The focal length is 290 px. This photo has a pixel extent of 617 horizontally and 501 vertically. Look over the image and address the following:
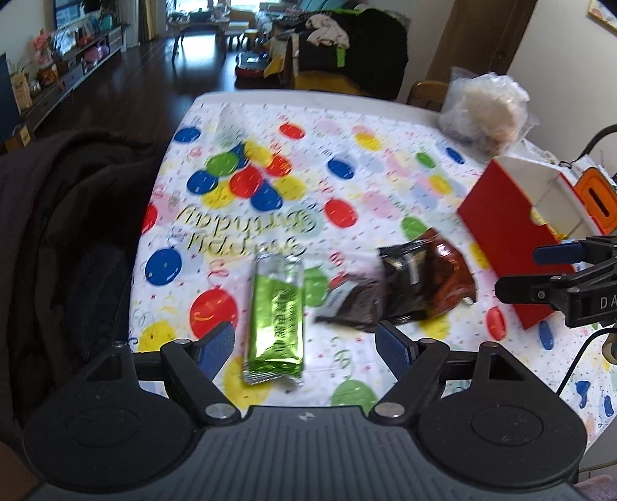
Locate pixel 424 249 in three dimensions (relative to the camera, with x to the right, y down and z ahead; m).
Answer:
(0.115, -0.007, 0.264)

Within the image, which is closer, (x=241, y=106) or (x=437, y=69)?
(x=241, y=106)

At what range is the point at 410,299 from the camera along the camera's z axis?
257mm

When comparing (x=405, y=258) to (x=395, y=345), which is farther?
(x=405, y=258)

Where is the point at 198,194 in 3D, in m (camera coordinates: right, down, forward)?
(-0.127, -0.075, 0.320)

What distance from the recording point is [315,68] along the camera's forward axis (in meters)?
1.609

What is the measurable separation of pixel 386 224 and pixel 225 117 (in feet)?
0.991

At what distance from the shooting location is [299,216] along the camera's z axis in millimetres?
325

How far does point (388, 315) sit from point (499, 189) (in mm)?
226

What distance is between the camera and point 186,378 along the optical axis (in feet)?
0.232

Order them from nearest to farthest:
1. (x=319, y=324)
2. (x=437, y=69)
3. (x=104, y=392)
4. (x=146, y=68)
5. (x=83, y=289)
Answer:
(x=104, y=392), (x=319, y=324), (x=83, y=289), (x=437, y=69), (x=146, y=68)

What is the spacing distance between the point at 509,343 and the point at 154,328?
14.94 inches

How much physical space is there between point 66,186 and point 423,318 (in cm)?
41.9

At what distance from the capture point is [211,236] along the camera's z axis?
0.289 metres

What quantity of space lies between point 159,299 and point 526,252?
407mm

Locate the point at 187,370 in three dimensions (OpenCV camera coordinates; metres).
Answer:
(-0.034, 0.033, 0.074)

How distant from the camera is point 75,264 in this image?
0.309 m

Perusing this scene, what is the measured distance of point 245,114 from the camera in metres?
0.444

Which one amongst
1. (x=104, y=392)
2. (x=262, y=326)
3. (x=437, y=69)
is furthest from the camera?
(x=437, y=69)

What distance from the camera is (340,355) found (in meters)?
0.240

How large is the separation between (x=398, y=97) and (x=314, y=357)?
2287 mm

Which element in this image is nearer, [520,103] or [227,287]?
[227,287]

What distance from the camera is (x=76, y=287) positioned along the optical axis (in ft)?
1.043
